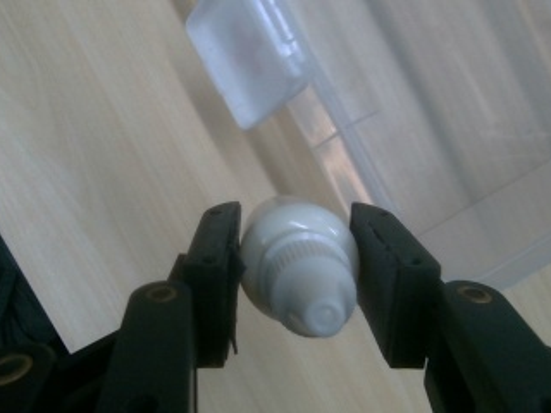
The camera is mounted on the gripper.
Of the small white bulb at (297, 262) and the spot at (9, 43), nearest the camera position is the small white bulb at (297, 262).
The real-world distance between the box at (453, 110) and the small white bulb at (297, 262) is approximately 24.6 centimetres.
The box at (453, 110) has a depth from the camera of 27.5 centimetres.
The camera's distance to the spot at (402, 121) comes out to 27.2 centimetres.
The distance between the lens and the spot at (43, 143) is 24.8 centimetres.
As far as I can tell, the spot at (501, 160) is 28.1 centimetres from the camera.
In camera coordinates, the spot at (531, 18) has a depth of 27.8 centimetres.
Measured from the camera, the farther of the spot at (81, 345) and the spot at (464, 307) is the spot at (81, 345).
